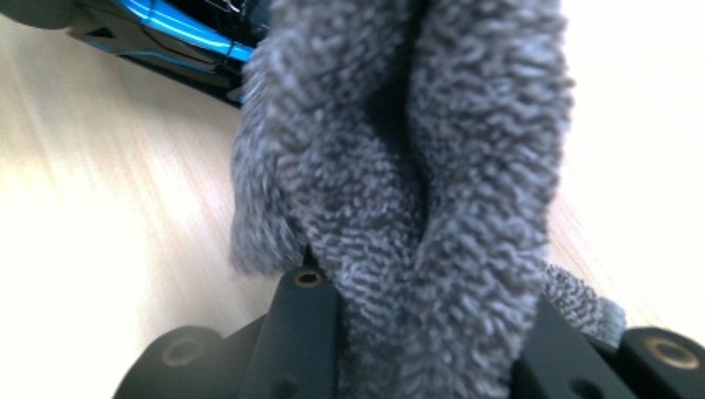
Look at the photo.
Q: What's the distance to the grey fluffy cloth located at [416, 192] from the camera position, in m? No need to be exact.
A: approx. 0.07 m
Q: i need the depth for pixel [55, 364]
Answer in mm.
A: approx. 115 mm
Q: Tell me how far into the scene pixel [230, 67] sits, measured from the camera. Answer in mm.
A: approx. 123 mm
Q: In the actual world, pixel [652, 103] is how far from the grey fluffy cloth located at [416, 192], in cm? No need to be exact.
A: approx. 17 cm
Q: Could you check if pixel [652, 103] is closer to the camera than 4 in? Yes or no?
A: no
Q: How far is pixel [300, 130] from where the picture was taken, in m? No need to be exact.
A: approx. 0.07 m
